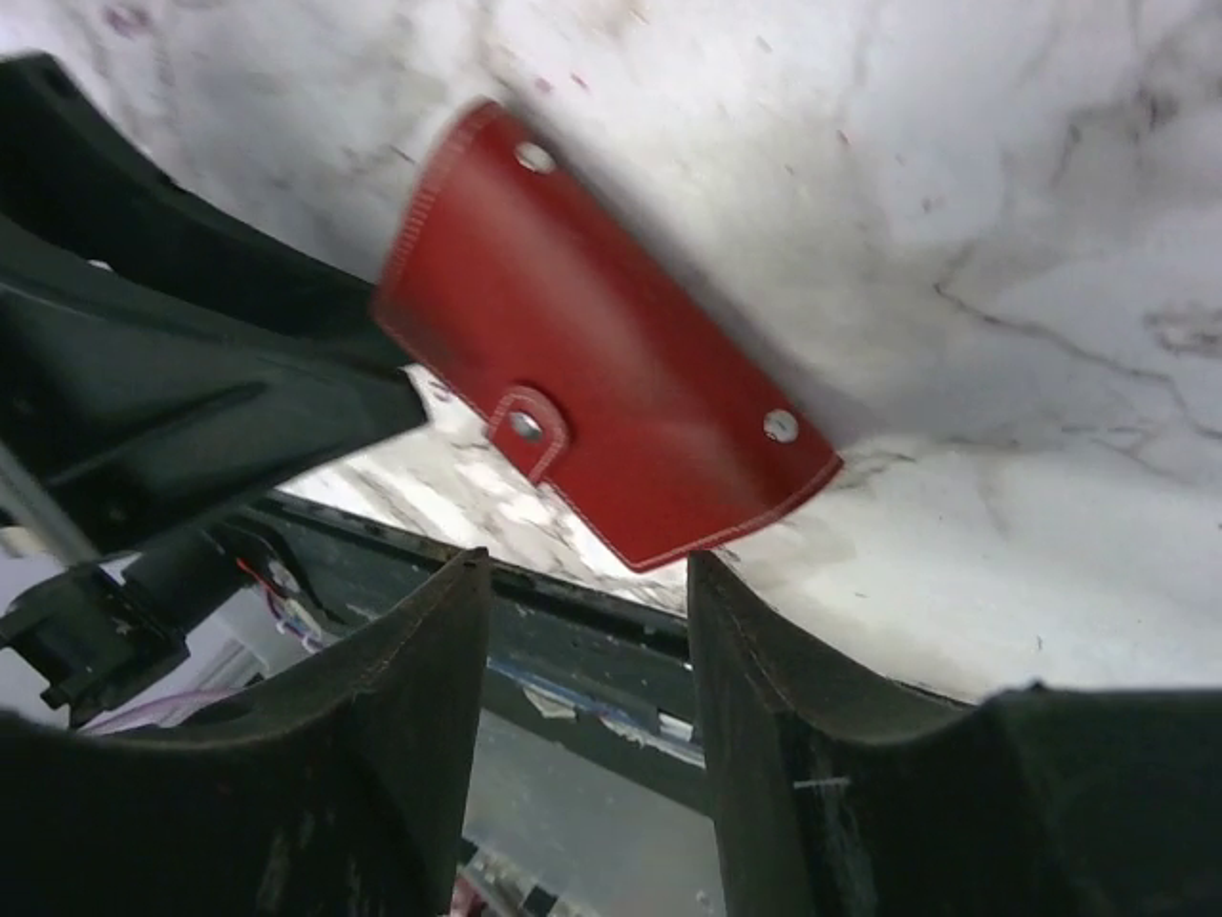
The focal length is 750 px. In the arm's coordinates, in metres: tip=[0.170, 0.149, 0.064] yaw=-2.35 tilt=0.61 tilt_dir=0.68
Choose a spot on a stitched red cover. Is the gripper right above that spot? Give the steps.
Stitched red cover: pixel (608, 386)
Going straight down, the gripper lands at: (675, 462)
Gap right in the image ≈ -0.018 m
Gap up in the image ≈ 0.014 m
Image right, in the arm's axes = (cos(yaw), sin(yaw)) = (cos(-2.35), sin(-2.35)) = (-0.703, -0.711)
Image up, in the arm's axes = (-sin(yaw), cos(yaw)) = (0.711, -0.703)
Move = gap right × image right + gap up × image up = -0.018 × (-0.703, -0.711) + 0.014 × (0.711, -0.703) = (0.023, 0.003) m
New position = tip + move = (0.170, 0.149) + (0.023, 0.003) = (0.193, 0.152) m
Distance to move = √(0.023² + 0.003²) = 0.023 m
Lined up (within 0.02 m)? 0.023 ≥ 0.02, so no
